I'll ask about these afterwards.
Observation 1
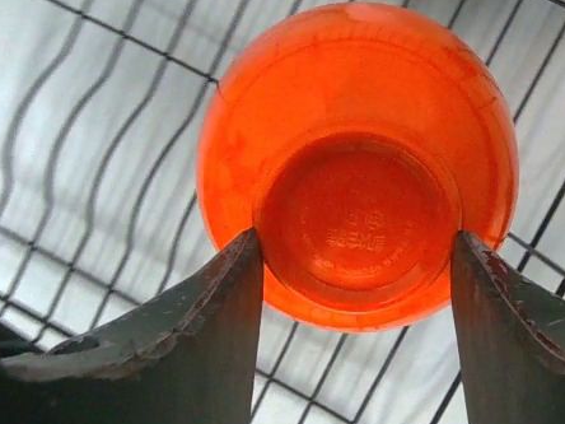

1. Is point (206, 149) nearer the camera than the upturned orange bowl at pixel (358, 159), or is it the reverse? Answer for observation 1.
The upturned orange bowl at pixel (358, 159).
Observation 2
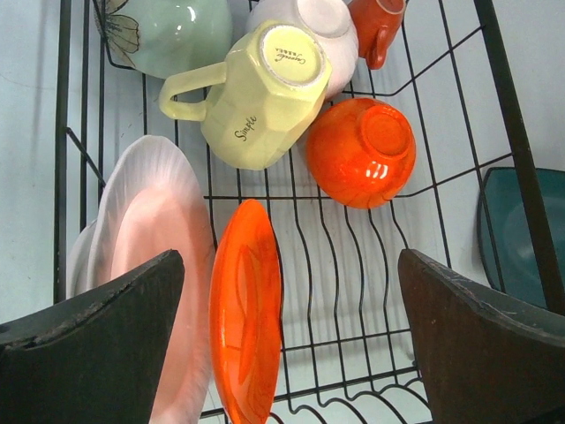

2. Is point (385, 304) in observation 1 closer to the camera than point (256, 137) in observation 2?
Yes.
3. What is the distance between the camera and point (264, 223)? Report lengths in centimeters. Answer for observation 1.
13.7 cm.
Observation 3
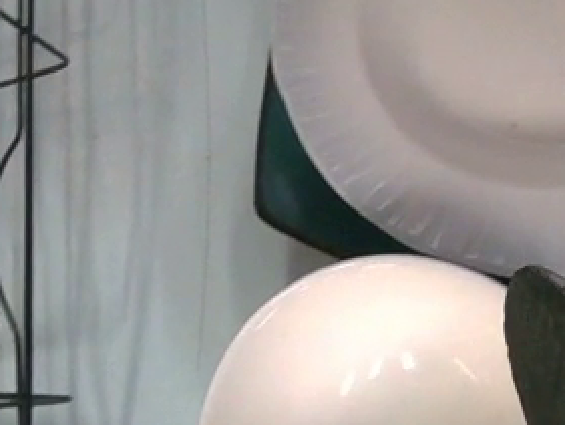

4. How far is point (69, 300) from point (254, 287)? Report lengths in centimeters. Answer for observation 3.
8.3 cm.
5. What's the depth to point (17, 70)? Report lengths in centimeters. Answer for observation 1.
35.0 cm.
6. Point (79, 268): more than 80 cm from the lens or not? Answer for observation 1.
No.
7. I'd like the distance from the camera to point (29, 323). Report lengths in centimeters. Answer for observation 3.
35.7 cm.
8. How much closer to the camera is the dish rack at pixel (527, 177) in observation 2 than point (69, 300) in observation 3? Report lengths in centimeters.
8.0 cm.
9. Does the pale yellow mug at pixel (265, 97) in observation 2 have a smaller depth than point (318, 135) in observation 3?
Yes.
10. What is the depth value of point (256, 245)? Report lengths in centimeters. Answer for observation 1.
13.6 cm.
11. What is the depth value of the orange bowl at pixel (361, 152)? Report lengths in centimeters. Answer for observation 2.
32.7 cm.
